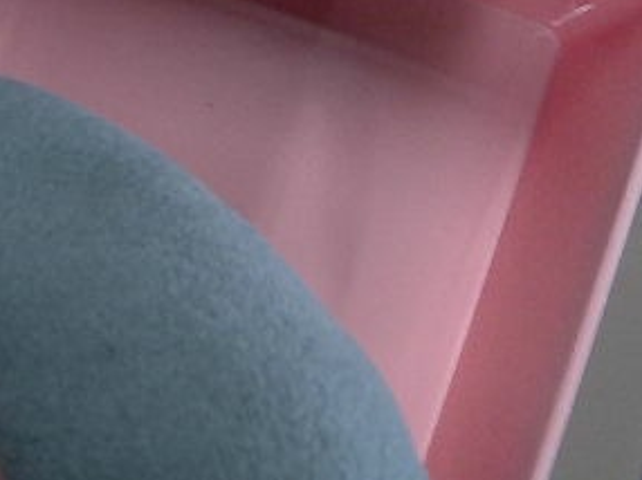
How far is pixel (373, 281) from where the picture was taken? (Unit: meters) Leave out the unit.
0.418
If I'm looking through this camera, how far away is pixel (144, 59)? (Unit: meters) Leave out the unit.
0.404
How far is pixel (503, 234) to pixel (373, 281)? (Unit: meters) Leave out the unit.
0.056
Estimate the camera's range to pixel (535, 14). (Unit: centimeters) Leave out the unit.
40.9
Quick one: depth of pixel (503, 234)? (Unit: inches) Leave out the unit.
16.4
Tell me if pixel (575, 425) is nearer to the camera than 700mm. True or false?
true
